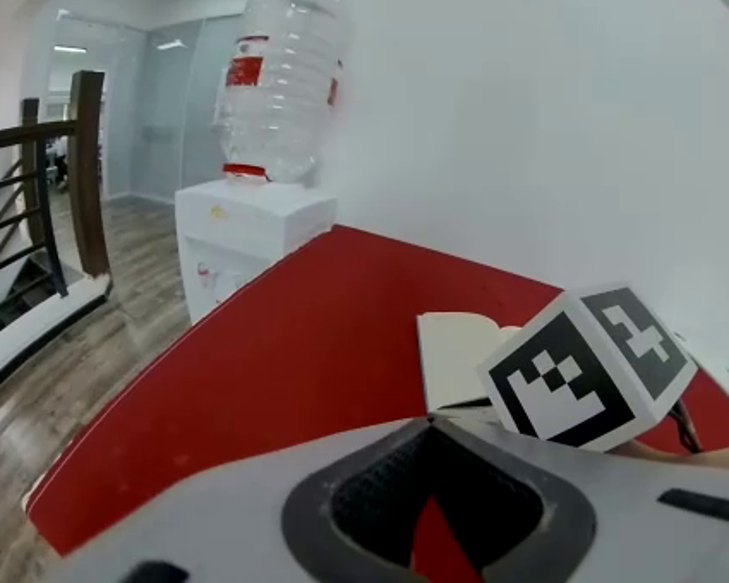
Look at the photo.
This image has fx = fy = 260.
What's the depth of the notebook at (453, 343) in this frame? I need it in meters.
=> 0.350 meters
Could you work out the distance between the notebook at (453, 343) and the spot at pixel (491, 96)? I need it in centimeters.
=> 63.7 centimeters
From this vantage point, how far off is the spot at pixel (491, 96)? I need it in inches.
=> 20.5 inches
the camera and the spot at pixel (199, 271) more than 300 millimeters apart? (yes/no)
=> yes
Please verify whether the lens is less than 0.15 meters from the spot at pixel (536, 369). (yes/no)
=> yes
